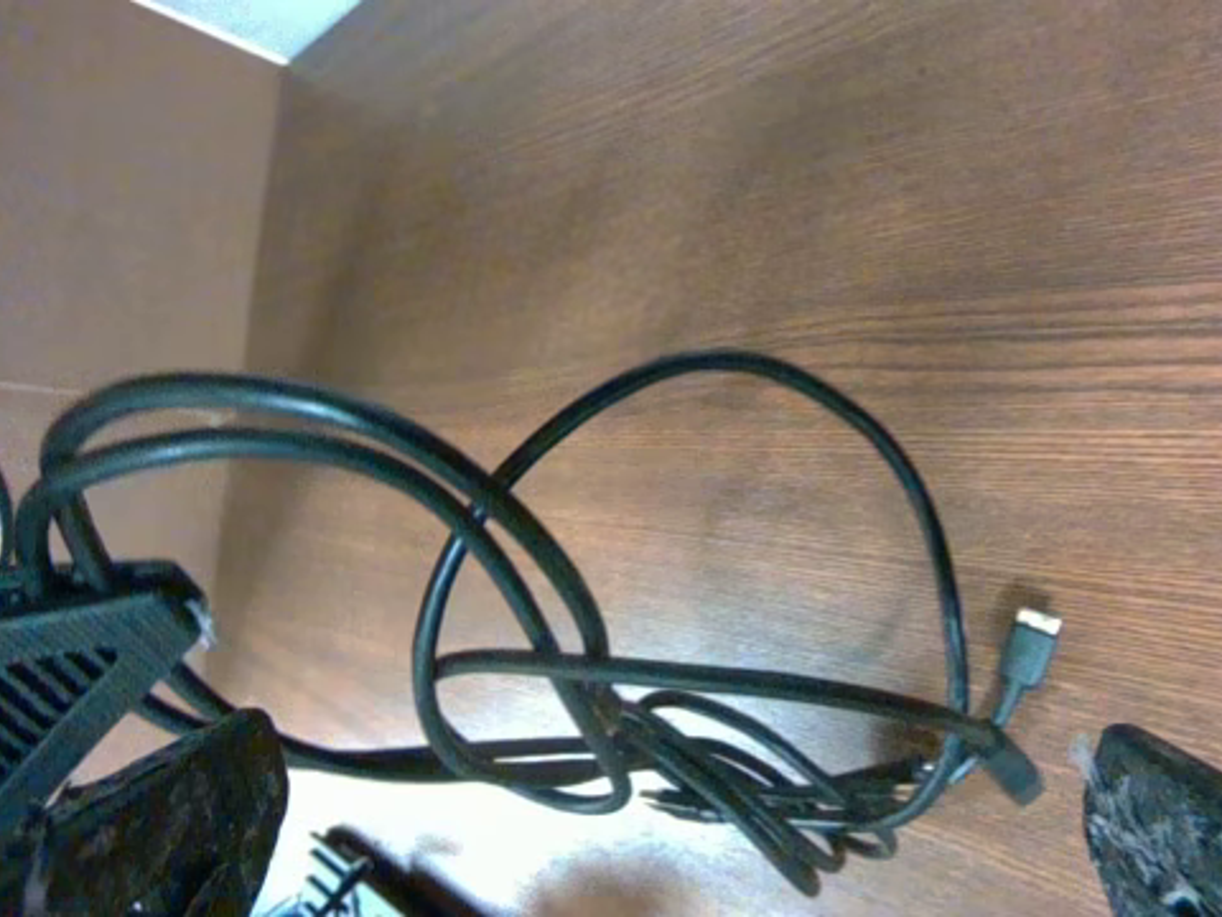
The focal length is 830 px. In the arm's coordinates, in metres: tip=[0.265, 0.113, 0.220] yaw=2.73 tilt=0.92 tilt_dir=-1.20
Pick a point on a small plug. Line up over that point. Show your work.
Small plug: at (1032, 640)
Spot straight below the gripper: (1192, 662)
Offset right in the image ≈ -0.048 m
Offset up in the image ≈ 0.006 m
Image right, in the arm's axes = (cos(yaw), sin(yaw)) = (cos(2.73), sin(2.73)) = (-0.916, 0.400)
Image up, in the arm's axes = (-sin(yaw), cos(yaw)) = (-0.400, -0.916)
Move = offset right * image right + offset up * image up = -0.048 * (-0.916, 0.400) + 0.006 * (-0.400, -0.916) = (0.042, -0.025) m
New position = tip + move = (0.265, 0.113) + (0.042, -0.025) = (0.307, 0.088) m
Distance to move = sqrt(0.042^2 + (-0.025)^2) = 0.049 m
Lined up before the move (within 0.02 m)? 0.049 >= 0.02, so no
